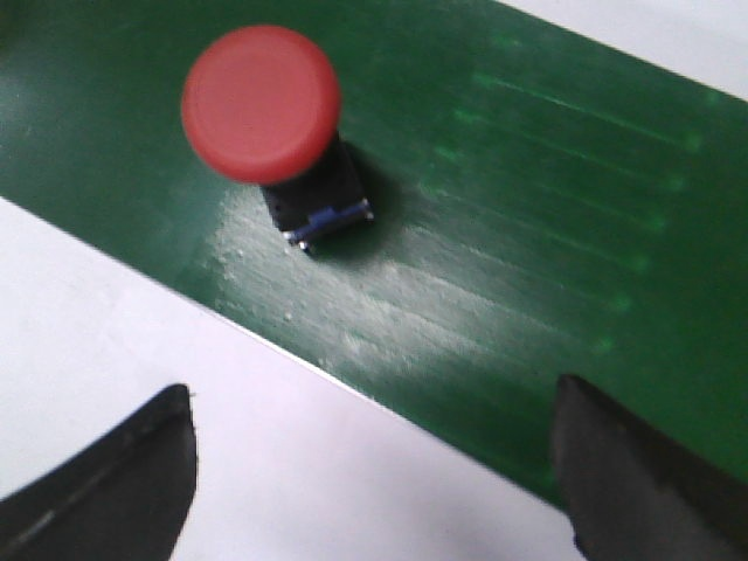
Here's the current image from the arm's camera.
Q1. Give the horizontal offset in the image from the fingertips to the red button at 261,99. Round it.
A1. left: 0.03 metres

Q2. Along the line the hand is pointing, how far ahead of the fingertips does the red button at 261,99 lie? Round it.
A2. approx. 0.04 metres

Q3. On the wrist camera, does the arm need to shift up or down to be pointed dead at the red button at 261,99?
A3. up

